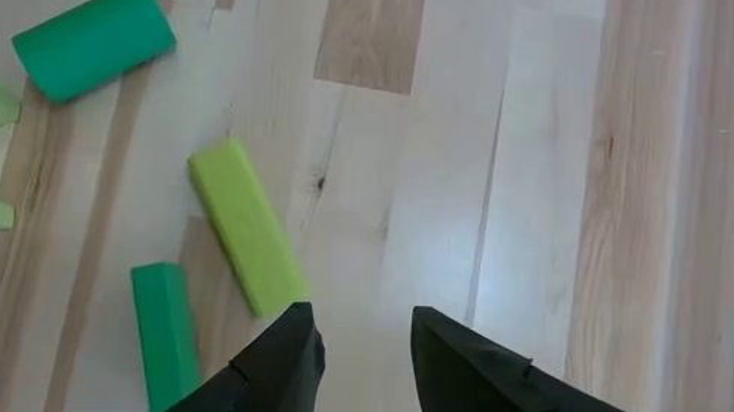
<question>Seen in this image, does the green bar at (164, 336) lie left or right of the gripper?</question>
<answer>left</answer>
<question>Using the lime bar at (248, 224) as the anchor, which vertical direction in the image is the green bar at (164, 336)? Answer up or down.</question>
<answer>down</answer>
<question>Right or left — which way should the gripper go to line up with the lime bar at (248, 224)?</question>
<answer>left</answer>
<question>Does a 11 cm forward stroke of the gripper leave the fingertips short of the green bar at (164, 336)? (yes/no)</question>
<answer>no</answer>
